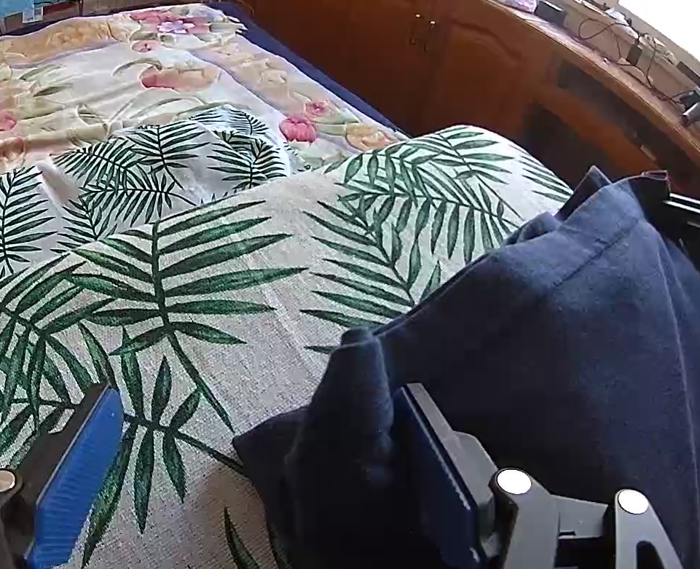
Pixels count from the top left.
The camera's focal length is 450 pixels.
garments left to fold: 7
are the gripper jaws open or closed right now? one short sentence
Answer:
The gripper jaws are open.
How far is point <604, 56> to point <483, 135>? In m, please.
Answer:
1.111 meters
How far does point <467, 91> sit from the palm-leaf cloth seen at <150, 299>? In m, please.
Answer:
1.207 meters
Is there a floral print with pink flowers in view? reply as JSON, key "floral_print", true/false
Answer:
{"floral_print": true}
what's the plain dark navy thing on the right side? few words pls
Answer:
a piece of navy fabric
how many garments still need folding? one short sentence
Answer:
There are 7 garments left to fold.
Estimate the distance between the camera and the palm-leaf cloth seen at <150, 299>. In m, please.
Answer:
0.143 meters
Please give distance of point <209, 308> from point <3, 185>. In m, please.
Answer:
0.344 meters
